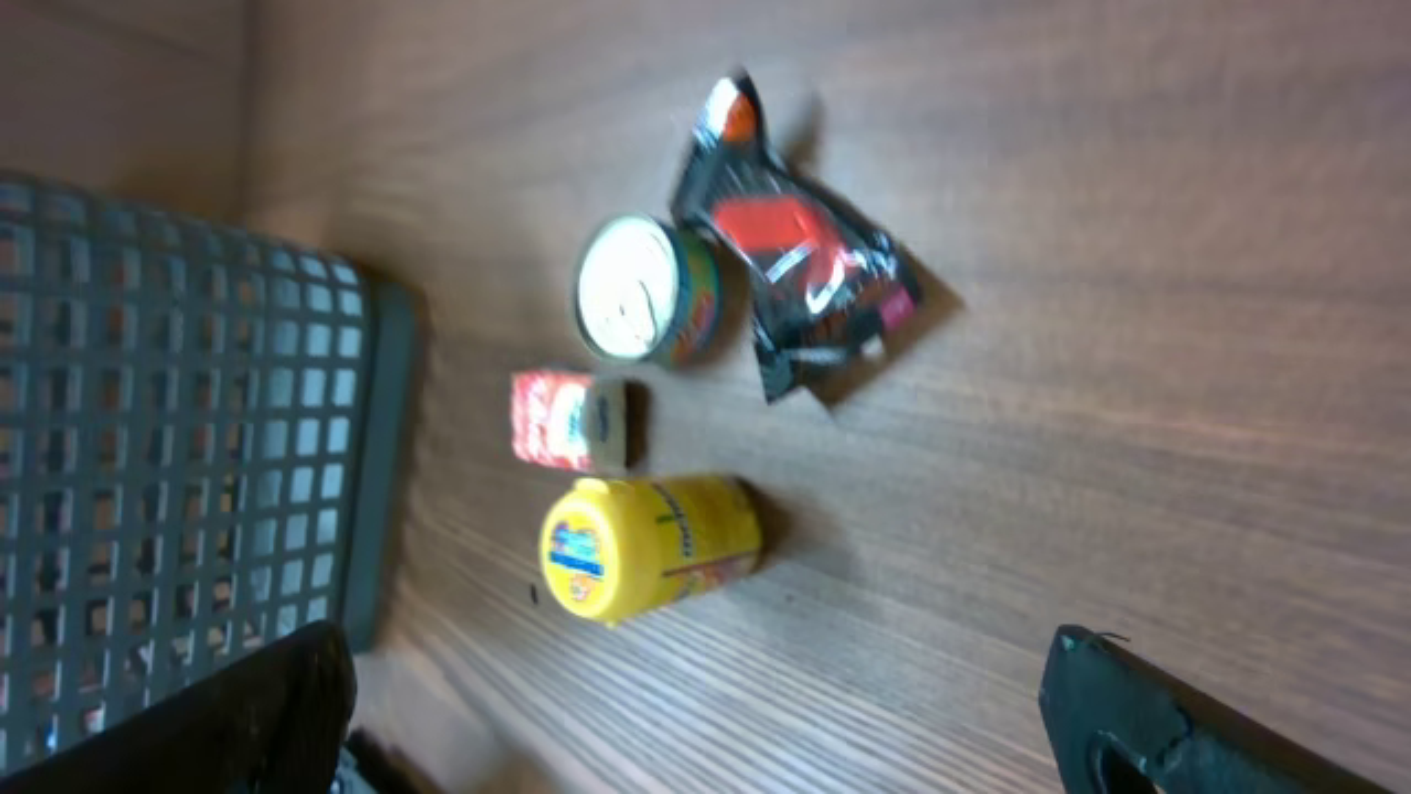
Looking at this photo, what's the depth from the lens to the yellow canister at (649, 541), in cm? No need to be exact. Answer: ~29 centimetres
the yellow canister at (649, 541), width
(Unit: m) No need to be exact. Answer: ~0.05 metres
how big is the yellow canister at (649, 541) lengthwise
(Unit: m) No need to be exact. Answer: ~0.10 metres
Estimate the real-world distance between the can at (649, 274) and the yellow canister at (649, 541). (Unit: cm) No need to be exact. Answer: ~13 centimetres
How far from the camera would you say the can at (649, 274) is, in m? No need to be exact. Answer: ~0.35 metres
